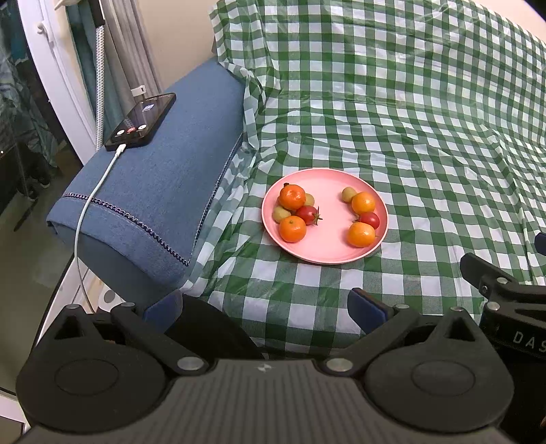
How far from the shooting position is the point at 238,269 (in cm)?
34.4

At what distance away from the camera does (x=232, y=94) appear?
46.2cm

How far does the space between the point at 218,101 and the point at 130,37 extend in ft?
2.14

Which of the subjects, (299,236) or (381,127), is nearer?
(299,236)

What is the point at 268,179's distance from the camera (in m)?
0.46

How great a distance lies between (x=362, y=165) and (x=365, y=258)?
0.22m

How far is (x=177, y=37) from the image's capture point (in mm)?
746

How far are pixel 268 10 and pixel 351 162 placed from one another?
48.3 centimetres

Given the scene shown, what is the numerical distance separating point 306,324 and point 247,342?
0.249 ft

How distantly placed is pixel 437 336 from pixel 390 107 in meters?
0.70

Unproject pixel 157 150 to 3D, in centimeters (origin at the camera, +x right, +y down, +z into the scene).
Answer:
(-14.4, -10.3, 30.2)

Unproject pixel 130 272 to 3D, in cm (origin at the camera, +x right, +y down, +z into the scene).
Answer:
(-15.5, 4.9, 25.6)

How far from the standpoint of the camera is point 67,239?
0.24 meters

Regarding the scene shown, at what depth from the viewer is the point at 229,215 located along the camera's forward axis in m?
0.37

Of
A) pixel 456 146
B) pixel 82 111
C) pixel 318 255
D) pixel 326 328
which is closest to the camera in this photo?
pixel 326 328

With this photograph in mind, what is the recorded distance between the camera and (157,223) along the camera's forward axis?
267 millimetres

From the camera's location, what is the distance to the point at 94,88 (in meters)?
0.61

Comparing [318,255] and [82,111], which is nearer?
[318,255]

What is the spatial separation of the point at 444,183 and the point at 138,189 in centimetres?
53.9

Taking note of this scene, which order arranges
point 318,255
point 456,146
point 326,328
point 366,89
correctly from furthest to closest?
point 366,89 > point 456,146 > point 318,255 > point 326,328

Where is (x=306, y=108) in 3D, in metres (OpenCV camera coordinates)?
(0.104, -0.313, 0.608)

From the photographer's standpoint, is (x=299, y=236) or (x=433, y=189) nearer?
(x=299, y=236)

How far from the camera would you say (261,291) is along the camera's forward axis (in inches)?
12.78
